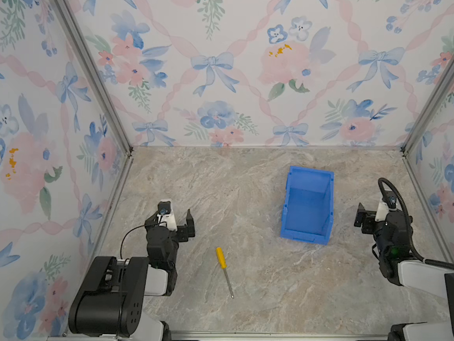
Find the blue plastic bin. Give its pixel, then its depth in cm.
(309, 198), 106.4 cm
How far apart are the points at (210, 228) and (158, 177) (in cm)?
31.3
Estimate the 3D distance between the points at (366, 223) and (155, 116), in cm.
85.1
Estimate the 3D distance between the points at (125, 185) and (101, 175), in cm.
9.1
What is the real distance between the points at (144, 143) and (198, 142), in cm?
23.2
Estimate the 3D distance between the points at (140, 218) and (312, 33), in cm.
82.9
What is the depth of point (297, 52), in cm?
94.9
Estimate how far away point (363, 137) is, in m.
1.227
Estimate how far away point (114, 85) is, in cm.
102.9
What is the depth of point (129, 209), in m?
1.046
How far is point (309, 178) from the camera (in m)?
1.156
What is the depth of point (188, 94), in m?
1.071
